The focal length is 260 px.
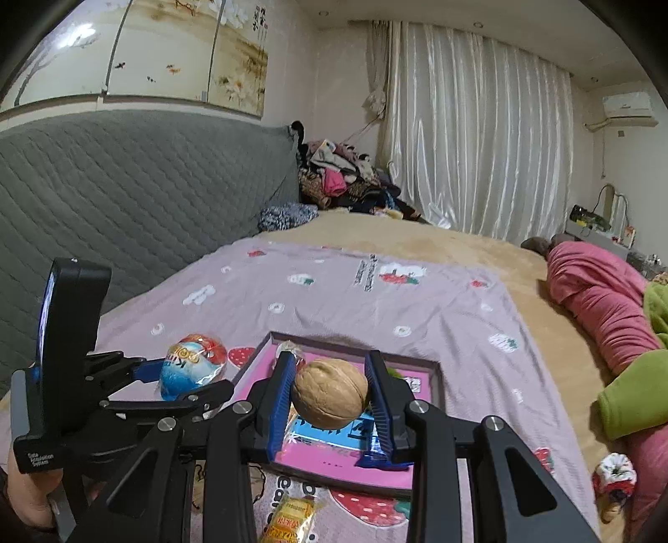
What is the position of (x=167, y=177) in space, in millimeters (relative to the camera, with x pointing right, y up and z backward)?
(-553, 385, -667)

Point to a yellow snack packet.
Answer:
[290,518]

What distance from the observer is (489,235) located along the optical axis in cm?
224.6

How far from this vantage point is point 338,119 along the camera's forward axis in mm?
2216

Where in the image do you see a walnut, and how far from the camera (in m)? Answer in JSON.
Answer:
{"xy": [329, 399], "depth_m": 0.093}

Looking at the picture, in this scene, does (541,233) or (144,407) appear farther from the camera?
(541,233)

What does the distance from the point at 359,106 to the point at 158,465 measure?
9.407 ft

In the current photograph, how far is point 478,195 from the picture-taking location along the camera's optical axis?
6.910ft

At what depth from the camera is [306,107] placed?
6.674ft

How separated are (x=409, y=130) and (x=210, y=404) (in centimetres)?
256.9

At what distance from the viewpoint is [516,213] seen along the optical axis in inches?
82.07

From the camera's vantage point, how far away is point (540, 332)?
50.0 centimetres

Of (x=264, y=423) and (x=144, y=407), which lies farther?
(x=144, y=407)

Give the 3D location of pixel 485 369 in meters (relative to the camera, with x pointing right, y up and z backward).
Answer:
(0.286, -0.143, -0.399)

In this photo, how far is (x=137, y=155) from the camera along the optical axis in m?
0.53

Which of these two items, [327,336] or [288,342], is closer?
[288,342]

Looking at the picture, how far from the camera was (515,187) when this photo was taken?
6.460 ft

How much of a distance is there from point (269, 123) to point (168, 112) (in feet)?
3.41

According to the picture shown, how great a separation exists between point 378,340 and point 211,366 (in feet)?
1.14
